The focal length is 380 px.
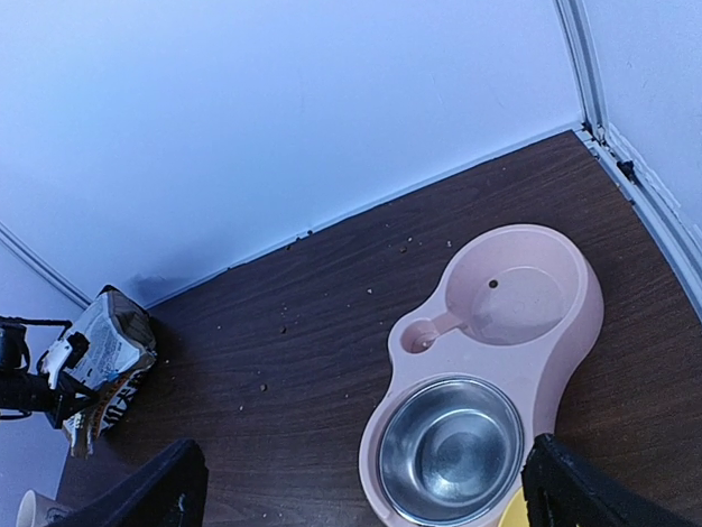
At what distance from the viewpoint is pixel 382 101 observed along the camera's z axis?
1.588 feet

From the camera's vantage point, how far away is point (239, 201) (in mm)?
619

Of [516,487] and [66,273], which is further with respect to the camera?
[66,273]

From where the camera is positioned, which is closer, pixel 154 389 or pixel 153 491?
pixel 153 491

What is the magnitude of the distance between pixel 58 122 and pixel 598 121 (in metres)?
0.88

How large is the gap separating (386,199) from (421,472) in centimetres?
40.2

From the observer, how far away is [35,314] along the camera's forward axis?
727mm

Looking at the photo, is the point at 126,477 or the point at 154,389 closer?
the point at 126,477

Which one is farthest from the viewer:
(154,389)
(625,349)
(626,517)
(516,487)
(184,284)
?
(184,284)

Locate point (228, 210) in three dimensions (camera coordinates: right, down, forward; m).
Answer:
(-0.213, -0.092, 0.634)

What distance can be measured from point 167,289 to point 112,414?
317mm

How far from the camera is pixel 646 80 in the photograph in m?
0.28

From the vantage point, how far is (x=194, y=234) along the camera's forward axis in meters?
0.68

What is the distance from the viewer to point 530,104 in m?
0.46

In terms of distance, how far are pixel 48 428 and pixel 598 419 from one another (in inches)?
40.34

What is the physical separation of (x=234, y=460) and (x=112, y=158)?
531 millimetres

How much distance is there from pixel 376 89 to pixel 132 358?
0.55m

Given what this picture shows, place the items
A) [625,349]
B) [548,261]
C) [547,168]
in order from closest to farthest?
[625,349] → [548,261] → [547,168]

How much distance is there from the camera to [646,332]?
10.06 inches

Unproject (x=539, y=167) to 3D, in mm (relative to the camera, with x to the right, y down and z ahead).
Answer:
(246, -125, 444)

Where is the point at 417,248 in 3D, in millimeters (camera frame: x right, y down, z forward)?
(83, -19, 472)

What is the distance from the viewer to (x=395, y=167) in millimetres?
556

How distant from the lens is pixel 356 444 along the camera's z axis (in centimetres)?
34.3
